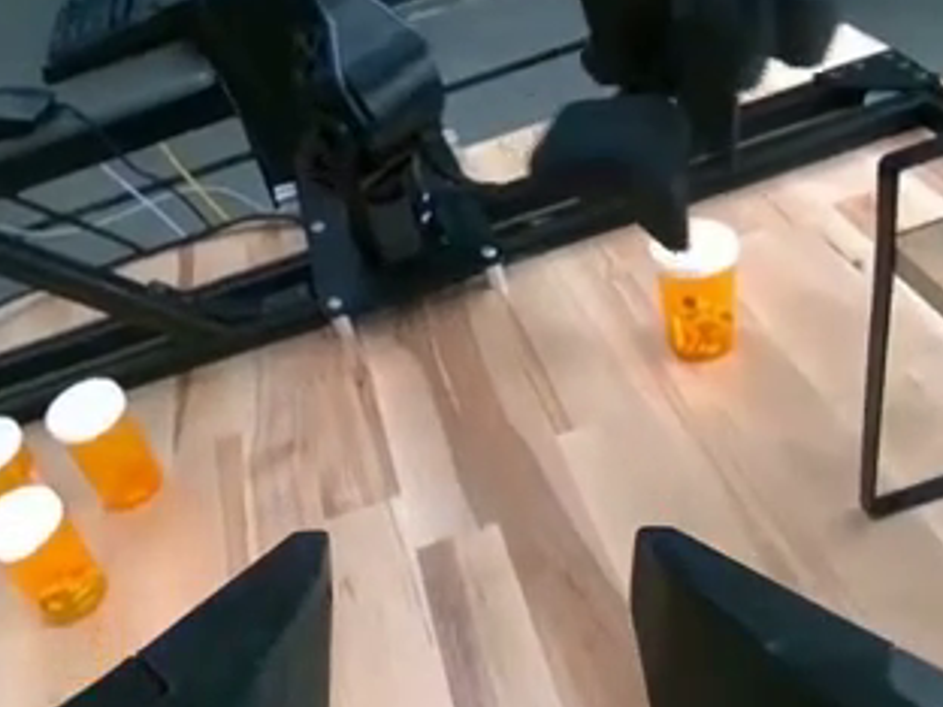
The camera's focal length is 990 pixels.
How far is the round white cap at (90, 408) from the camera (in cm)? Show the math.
Physical size ≈ 4.5 cm
Edges: (49, 429), (122, 392)
Size in pixels = √((122 − 49)² + (429 − 392)²) = 82 px
Depth = focal length × physical size / size in pixels = 990 × 4.5 / 82 = 54.3 cm
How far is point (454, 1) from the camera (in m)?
3.38
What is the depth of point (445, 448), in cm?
54.5
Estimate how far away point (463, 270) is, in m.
0.64
